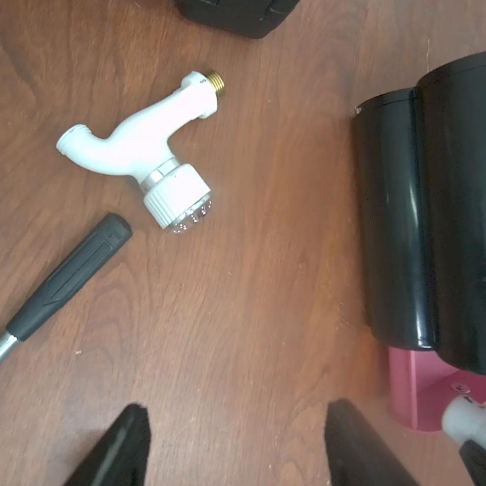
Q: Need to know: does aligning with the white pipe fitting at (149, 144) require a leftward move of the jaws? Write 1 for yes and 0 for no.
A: 1
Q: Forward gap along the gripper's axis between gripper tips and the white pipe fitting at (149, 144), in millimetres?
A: 133
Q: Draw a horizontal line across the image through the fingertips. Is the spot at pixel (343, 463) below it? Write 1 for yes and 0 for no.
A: 1
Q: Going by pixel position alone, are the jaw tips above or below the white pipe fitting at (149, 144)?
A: below
